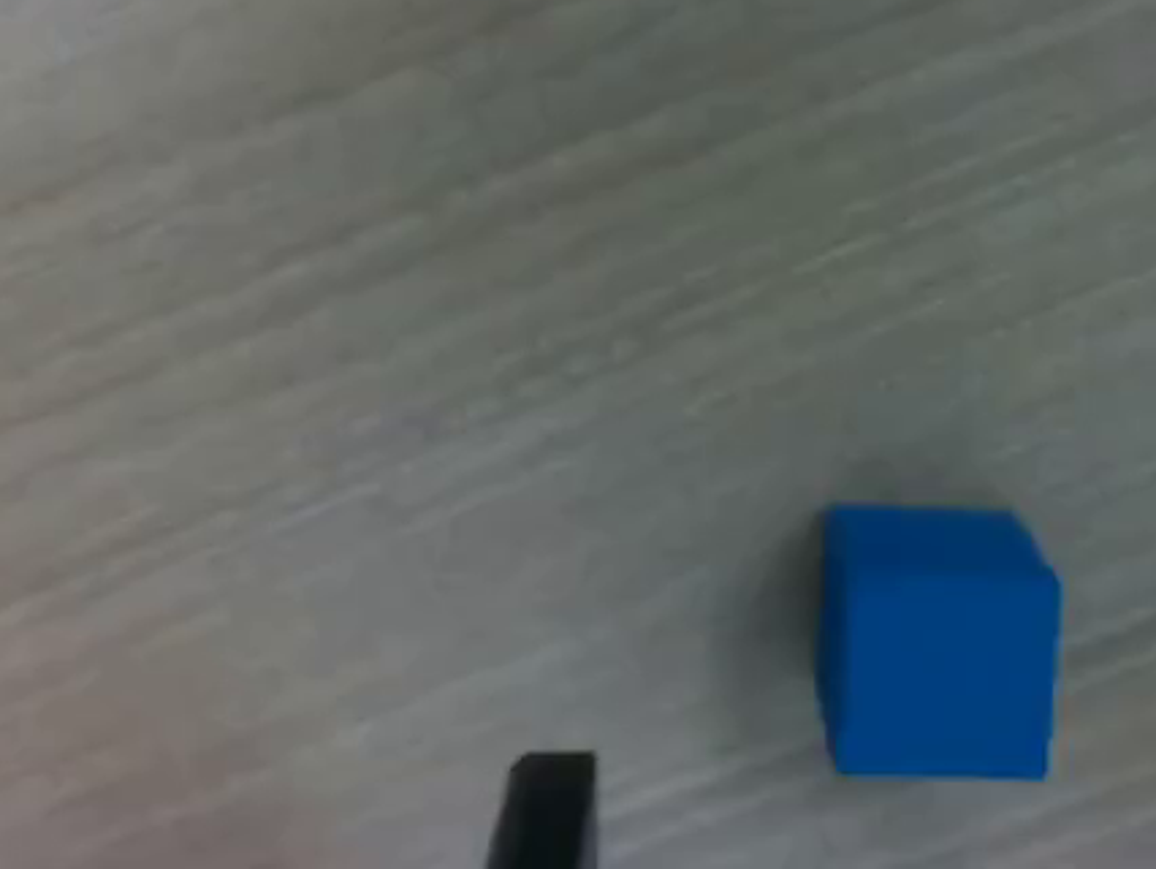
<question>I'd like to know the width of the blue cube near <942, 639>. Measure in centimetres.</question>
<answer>3.0 cm.</answer>
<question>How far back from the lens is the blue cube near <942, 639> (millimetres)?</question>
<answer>195 mm.</answer>
